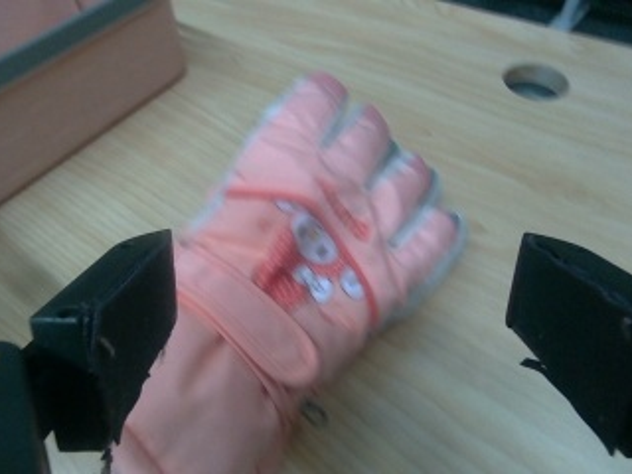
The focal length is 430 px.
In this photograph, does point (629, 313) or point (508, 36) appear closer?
point (629, 313)

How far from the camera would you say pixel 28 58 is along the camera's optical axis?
0.26 m

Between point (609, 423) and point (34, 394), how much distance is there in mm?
90

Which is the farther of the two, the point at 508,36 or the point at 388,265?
the point at 508,36

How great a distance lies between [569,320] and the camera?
0.08 metres

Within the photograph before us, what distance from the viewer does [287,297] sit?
0.594 feet

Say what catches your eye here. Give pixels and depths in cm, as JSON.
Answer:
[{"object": "pink glove", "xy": [307, 267], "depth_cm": 18.9}]

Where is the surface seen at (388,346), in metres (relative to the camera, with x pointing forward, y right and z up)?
(0.228, 0.038, -0.058)

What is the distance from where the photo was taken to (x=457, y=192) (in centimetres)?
28.8

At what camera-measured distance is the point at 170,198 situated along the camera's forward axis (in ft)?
0.97

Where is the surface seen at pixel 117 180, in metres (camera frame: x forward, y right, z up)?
(0.309, -0.146, 0.041)

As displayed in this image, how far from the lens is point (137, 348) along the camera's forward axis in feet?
0.25

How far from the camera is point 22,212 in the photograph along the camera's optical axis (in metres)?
0.29

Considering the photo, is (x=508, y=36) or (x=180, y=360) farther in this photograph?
(x=508, y=36)

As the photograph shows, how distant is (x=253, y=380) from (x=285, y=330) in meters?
0.02

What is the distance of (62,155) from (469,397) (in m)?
0.32

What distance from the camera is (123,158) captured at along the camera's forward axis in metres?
0.32

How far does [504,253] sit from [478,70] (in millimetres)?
188
